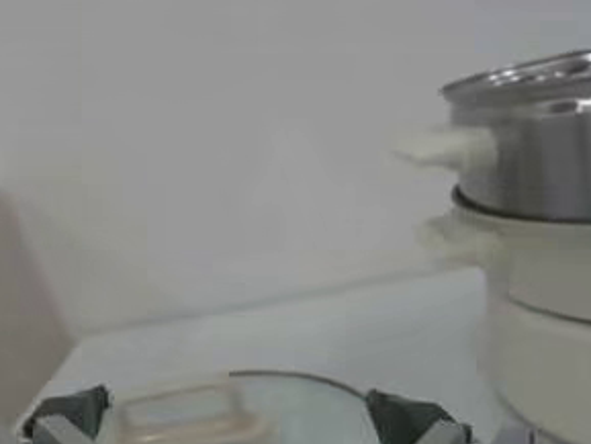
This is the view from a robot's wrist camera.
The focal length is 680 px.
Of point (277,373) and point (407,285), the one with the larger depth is point (407,285).
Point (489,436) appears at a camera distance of 45.6 cm.
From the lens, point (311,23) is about 73.4 cm away.
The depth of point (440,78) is 74.3 cm.
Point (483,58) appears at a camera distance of 73.9 cm.
